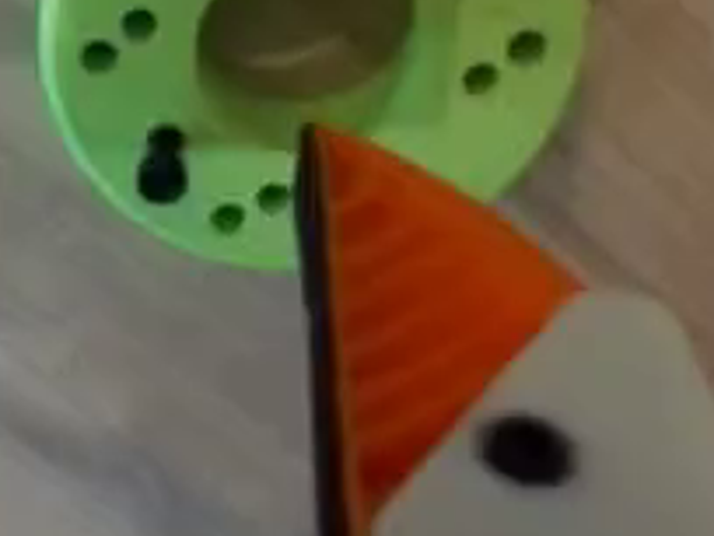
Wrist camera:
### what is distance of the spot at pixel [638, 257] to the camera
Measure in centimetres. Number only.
26.5

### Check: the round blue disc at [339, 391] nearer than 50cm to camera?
not in this picture

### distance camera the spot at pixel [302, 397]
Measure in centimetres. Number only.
27.5

